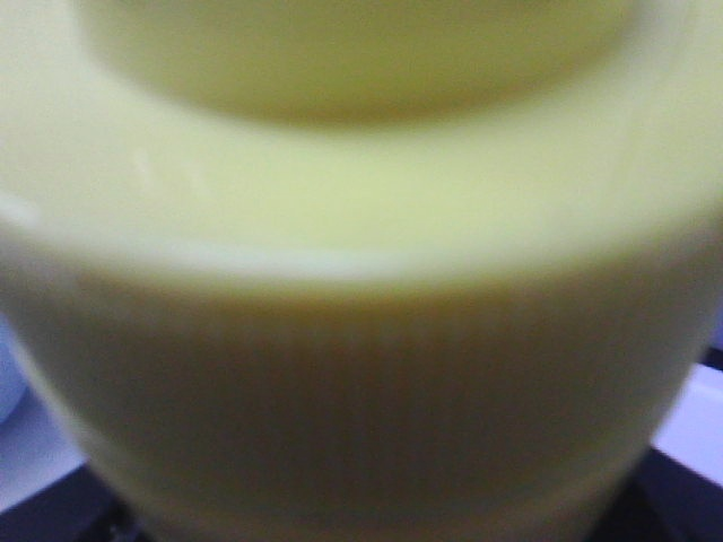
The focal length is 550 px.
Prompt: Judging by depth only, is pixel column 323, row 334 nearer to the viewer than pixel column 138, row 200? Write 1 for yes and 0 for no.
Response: 1

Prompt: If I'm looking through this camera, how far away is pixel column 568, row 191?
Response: 190 millimeters.

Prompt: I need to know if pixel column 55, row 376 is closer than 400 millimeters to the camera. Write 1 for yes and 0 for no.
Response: 1

